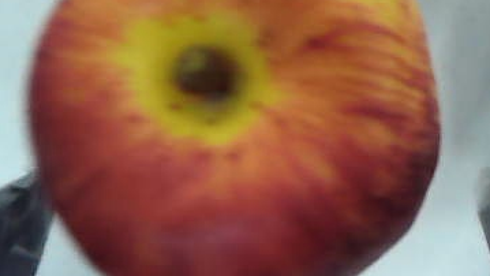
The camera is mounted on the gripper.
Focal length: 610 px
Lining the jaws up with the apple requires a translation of 1 centimeter to the left and 3 centimeters up.
